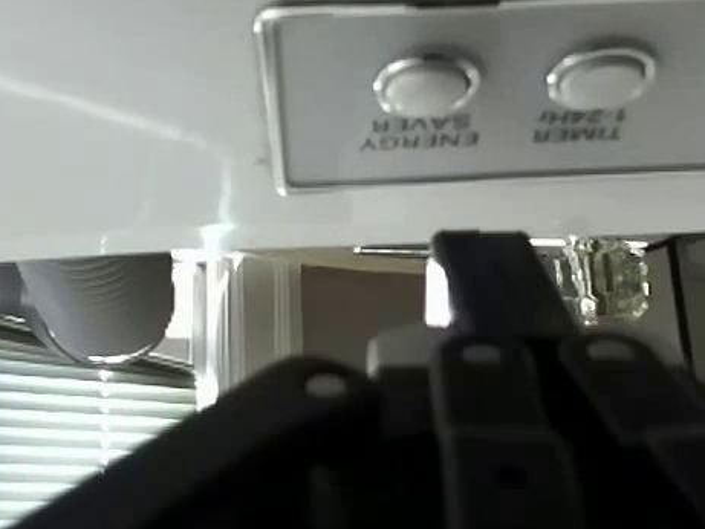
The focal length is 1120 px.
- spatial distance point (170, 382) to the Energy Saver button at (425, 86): 1.170 m.
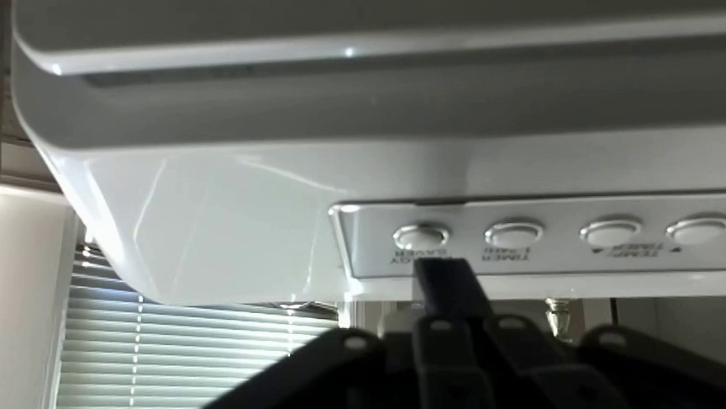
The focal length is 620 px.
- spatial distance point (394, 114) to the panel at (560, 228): 0.063 m.
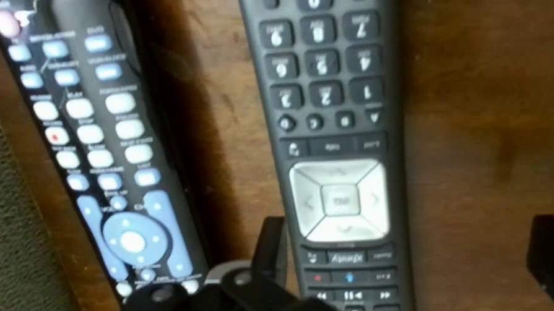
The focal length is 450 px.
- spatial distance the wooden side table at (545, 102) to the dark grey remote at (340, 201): 0.082 m.
